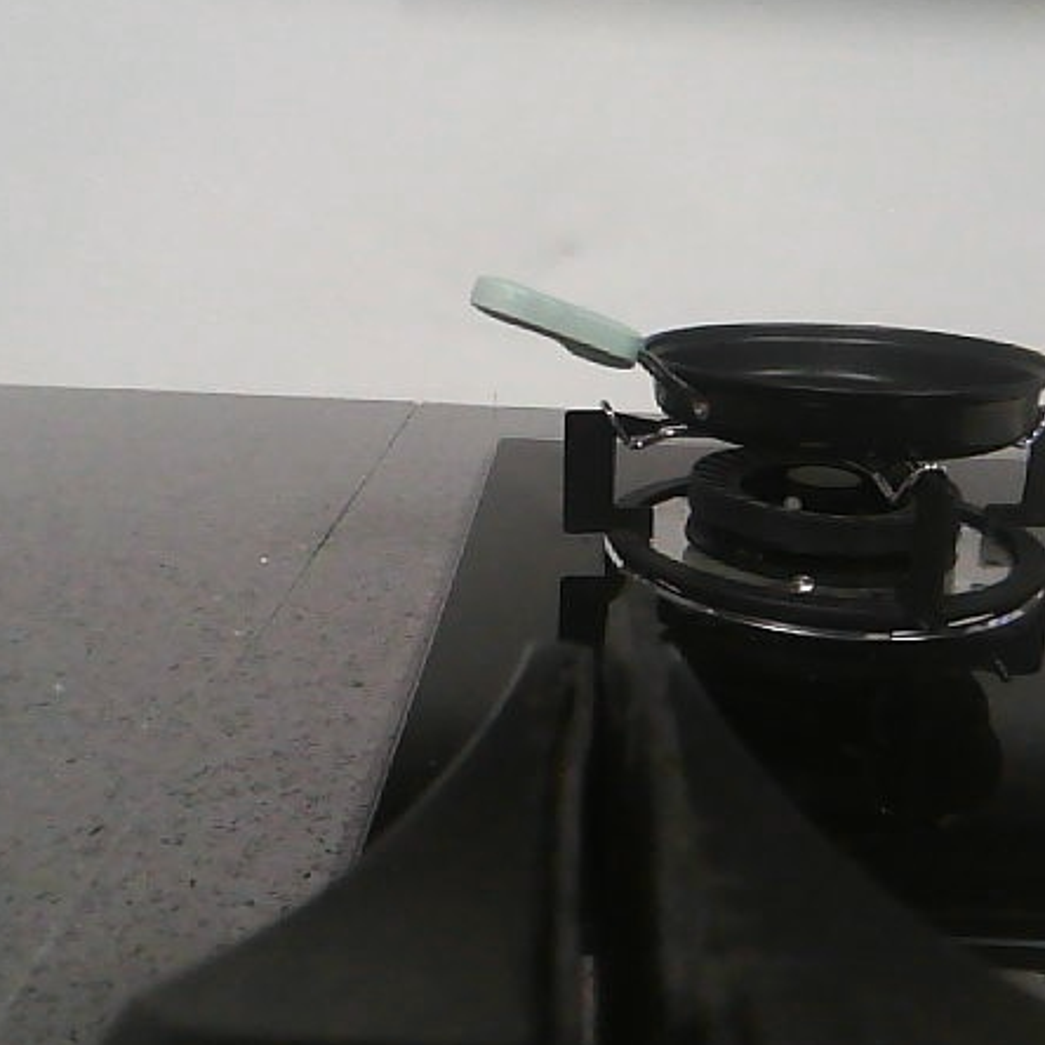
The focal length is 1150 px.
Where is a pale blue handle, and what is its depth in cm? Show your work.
Location: (598, 337)
Edges: (473, 288), (639, 355)
Apparent size = √((639 − 473)² + (355 − 288)²) = 179 px
Real size ≈ 6.3 cm
Distance = focal length × real size / apparent size = 1150 × 6.3 / 179 = 40.5 cm
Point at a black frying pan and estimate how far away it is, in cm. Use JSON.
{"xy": [975, 405], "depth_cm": 39.4}
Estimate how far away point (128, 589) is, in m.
0.44
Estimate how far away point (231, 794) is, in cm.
30.6
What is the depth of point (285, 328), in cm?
73.4
